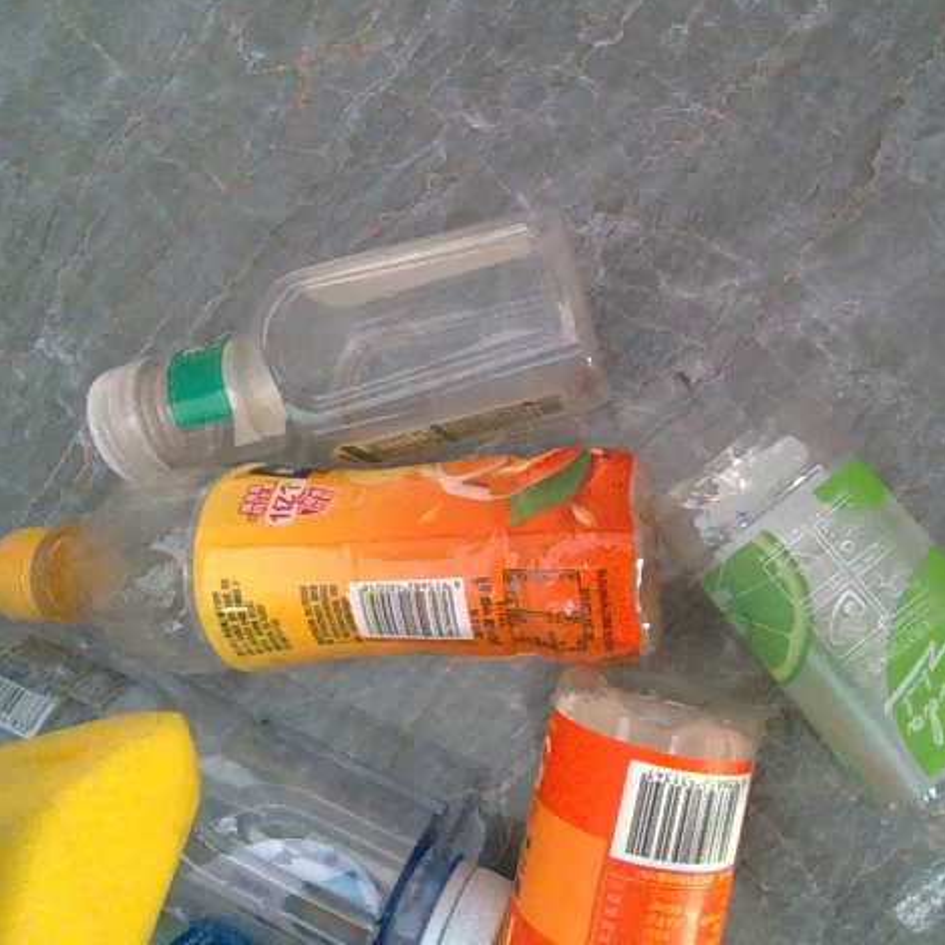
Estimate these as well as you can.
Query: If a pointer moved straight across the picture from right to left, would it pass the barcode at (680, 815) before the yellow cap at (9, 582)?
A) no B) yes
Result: B)
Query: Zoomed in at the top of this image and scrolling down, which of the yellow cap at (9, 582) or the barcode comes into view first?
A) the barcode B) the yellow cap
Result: B)
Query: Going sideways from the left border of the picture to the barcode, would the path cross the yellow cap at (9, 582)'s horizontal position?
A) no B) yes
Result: B)
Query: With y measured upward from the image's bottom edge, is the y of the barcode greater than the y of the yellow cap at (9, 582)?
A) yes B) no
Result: B)
